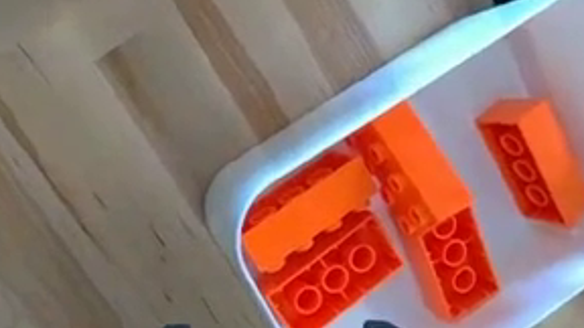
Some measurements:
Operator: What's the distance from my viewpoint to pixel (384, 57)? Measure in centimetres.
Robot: Its depth is about 33.6 cm.
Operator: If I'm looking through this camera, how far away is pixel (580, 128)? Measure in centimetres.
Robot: Maybe 34.1 cm.
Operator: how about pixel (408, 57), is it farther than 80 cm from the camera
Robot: No
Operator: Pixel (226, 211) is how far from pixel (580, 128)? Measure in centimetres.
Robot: 18.9 cm
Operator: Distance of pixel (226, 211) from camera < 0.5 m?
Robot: Yes
